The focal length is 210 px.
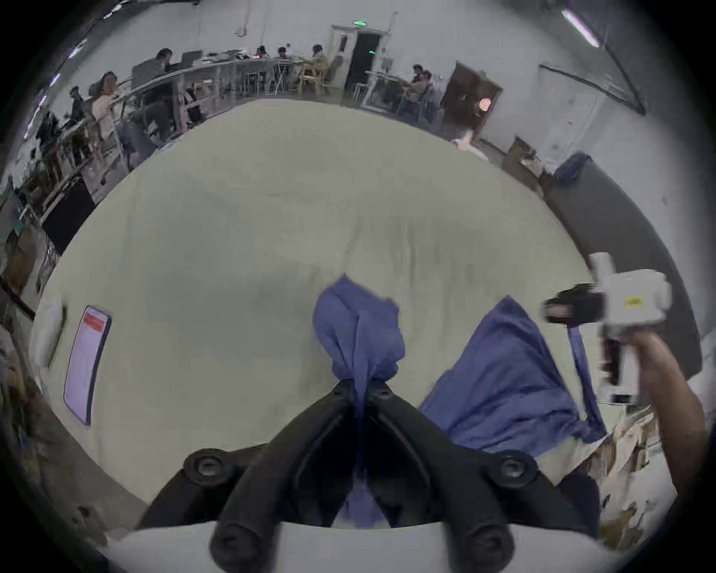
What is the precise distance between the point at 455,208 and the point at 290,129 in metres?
0.579

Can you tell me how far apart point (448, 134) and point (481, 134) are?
2.831 metres

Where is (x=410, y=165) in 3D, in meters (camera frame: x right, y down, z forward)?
(0.156, -0.367, 0.564)

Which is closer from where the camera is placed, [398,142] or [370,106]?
[398,142]

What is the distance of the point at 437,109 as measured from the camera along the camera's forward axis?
153.40 inches

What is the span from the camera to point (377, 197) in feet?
1.359

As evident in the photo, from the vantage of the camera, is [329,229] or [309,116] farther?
[309,116]

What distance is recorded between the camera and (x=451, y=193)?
1.746 feet

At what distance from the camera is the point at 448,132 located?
3.846 metres

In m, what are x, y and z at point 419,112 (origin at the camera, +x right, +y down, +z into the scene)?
(1.195, -3.410, 3.117)

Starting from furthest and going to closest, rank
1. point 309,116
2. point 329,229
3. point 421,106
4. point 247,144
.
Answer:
point 421,106 > point 309,116 > point 247,144 > point 329,229

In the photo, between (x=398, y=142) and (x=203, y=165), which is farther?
(x=398, y=142)

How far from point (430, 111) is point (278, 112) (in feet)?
17.635

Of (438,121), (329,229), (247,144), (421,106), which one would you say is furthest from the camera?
(438,121)

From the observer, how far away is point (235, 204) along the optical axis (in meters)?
0.314

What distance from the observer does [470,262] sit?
381 millimetres

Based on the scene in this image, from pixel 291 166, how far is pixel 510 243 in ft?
1.962

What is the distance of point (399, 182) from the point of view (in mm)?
479

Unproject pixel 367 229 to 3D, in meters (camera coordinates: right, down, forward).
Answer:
(0.015, -0.098, 0.352)

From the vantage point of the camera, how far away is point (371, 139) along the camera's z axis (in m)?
0.629

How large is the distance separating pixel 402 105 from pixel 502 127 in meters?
4.360

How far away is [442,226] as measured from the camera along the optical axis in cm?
41.9

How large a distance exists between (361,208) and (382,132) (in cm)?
59.9
